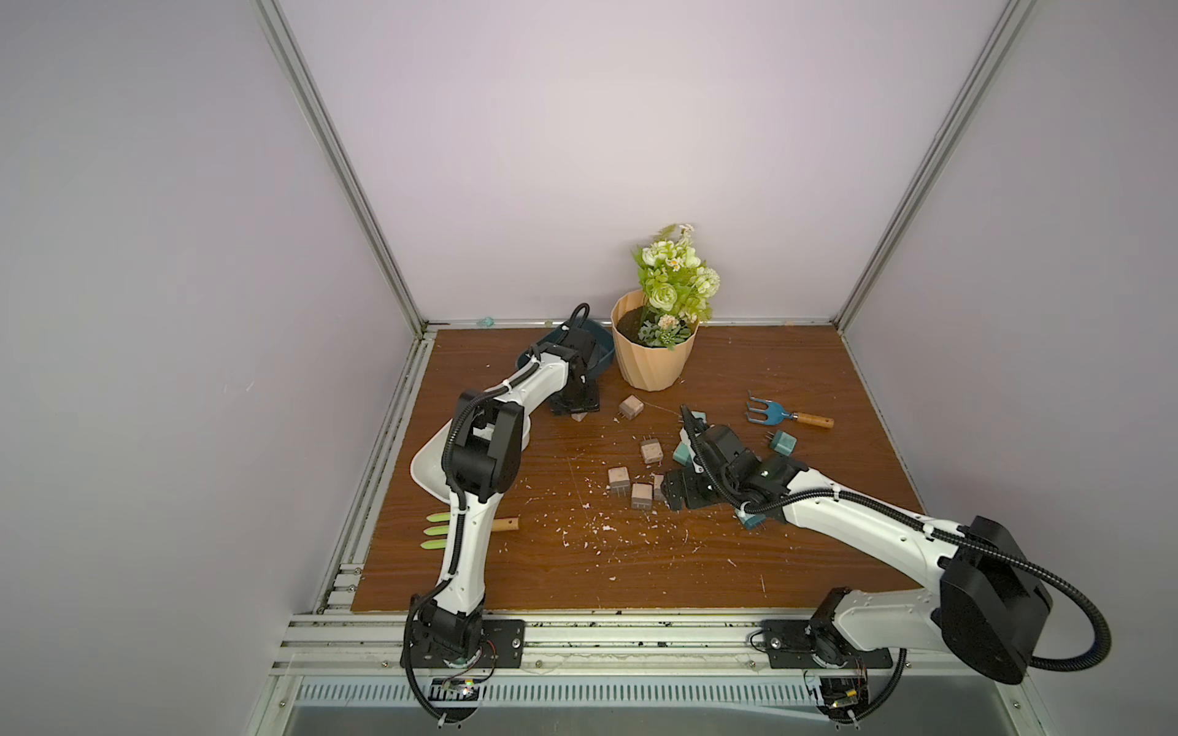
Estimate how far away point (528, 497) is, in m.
0.923
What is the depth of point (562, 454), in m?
0.985
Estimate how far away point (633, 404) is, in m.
1.037
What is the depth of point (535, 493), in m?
0.935
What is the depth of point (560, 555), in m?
0.847
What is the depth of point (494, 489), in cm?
59.9
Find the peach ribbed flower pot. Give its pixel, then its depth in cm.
(648, 367), 99.1 cm
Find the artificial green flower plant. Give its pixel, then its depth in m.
(679, 287), 0.919 m
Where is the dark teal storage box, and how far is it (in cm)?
(600, 335), 113.8 cm
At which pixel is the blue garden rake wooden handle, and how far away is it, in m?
(776, 413), 1.047 m
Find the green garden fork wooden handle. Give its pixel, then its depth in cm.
(499, 525), 86.5 cm
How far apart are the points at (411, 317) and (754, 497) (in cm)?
101.2
